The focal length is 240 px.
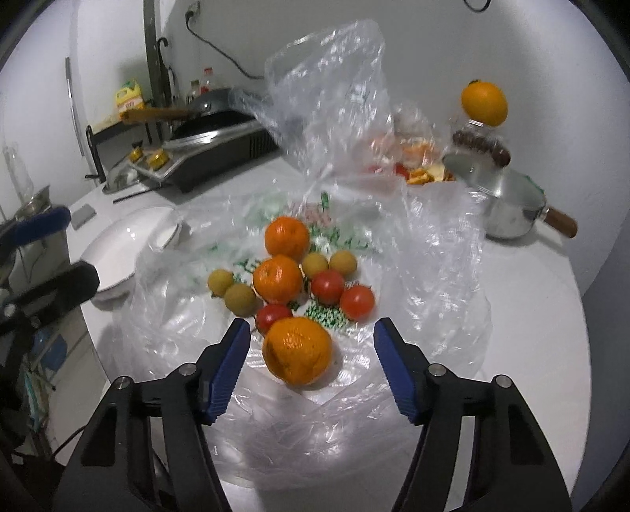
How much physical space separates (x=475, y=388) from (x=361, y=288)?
12.4cm

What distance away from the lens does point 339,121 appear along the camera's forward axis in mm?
320

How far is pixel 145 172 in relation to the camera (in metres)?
0.375

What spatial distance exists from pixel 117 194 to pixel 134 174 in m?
0.108

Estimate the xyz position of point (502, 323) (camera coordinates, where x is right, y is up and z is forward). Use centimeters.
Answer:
(17.7, -6.1, 16.7)

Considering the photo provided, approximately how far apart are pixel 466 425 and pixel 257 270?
205mm

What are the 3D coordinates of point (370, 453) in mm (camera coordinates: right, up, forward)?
(37, -122, 111)

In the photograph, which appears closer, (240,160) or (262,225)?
(262,225)

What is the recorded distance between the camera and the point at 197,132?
1.363 feet

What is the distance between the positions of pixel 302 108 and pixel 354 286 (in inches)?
11.50

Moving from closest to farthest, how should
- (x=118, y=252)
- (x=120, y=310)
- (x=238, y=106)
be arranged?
(x=120, y=310)
(x=118, y=252)
(x=238, y=106)

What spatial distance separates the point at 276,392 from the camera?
5.82 inches

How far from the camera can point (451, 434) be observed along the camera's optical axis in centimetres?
4.3

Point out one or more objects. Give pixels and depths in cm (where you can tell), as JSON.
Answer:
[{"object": "steel pot", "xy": [508, 201]}, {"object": "orange", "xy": [484, 103], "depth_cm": 27.9}, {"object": "flattened clear plastic bag", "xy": [433, 276]}]

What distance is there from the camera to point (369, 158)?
0.326 m

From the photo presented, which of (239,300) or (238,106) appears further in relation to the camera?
(238,106)

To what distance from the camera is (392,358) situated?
8.7 centimetres

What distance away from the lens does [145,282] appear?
18.2 centimetres
